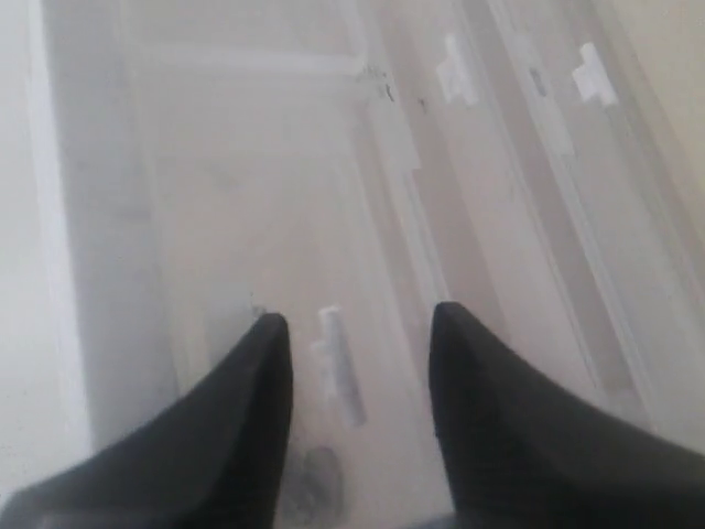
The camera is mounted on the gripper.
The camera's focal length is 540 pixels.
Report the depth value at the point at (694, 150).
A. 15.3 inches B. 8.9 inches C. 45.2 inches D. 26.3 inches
B. 8.9 inches
